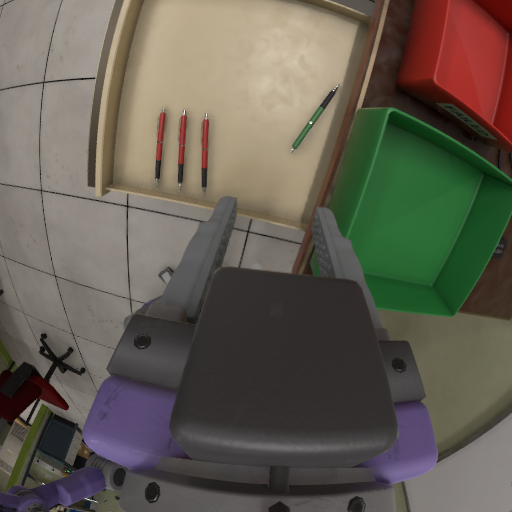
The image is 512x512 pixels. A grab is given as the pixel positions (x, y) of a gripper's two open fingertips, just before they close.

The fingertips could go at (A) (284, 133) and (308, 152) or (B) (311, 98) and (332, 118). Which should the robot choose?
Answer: B

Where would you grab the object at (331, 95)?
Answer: [[301, 109], [326, 127]]

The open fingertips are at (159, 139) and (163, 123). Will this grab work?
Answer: No

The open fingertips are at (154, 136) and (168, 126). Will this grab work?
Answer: No

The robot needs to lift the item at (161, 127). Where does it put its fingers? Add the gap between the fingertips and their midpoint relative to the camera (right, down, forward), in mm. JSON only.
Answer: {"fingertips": [[145, 154], [171, 161]], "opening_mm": 50, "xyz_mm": [-166, -166, 393]}

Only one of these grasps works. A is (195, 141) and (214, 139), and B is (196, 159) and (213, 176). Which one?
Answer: A

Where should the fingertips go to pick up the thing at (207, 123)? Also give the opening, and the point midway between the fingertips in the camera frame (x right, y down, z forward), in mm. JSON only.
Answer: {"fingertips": [[196, 143], [215, 147]], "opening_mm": 32, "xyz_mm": [-82, -178, 384]}

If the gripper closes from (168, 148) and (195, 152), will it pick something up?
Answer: Yes

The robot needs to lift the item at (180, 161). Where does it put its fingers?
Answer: [[172, 151], [191, 151]]

